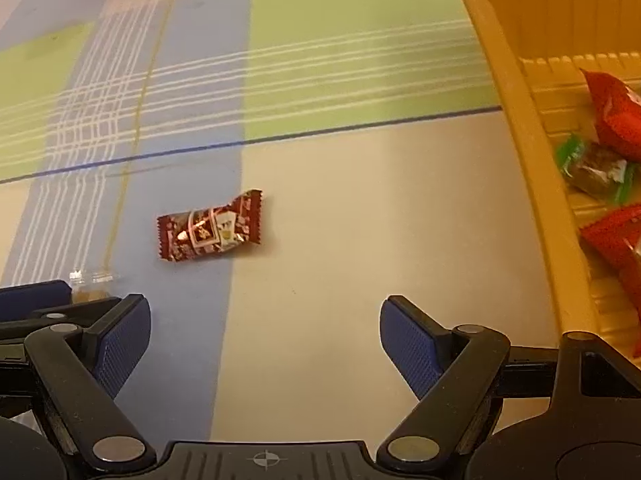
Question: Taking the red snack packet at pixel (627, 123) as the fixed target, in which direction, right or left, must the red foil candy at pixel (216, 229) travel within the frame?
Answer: right

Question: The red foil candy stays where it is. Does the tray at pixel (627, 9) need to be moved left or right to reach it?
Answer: left

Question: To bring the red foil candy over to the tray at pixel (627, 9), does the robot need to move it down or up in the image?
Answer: up

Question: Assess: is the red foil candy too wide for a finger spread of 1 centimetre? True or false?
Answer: true

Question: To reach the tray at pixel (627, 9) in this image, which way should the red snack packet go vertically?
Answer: up

